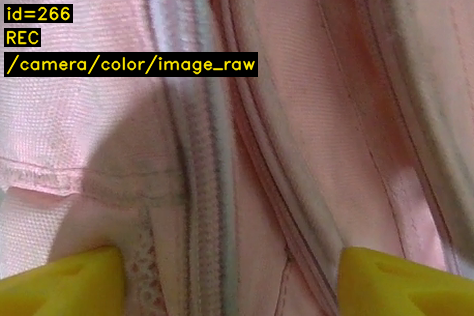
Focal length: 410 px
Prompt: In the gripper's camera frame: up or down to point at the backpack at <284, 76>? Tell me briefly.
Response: It's up.

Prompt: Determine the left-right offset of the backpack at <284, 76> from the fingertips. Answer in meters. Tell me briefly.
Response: 0.015 meters right or so.

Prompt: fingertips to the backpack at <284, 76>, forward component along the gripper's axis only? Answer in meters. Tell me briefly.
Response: About 0.041 meters, forward only.

